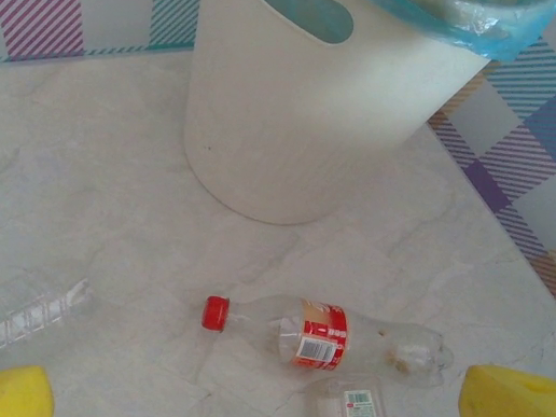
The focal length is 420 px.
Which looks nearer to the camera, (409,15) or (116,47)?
(409,15)

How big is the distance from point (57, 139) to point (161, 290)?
20.5cm

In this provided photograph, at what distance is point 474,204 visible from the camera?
63.0cm

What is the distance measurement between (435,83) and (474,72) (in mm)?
36

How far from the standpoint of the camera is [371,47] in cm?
27.1

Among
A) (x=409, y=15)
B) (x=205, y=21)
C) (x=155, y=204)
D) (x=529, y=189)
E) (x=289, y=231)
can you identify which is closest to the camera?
(x=409, y=15)

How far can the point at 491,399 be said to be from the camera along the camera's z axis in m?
0.08

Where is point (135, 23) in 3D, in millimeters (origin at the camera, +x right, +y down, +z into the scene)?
(-185, -239, 544)

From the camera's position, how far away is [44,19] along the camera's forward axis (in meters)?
0.48

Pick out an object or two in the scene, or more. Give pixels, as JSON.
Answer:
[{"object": "clear bottle", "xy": [329, 335]}]

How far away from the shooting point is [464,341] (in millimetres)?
499

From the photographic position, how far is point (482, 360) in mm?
494

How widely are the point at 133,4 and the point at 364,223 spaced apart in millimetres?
395

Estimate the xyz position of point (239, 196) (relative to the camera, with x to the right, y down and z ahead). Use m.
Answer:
(-0.042, -0.012, 0.455)

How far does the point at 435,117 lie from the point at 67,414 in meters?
0.70

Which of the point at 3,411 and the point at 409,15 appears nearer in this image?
the point at 3,411

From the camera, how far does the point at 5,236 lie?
379 mm

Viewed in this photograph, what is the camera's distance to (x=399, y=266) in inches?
20.52
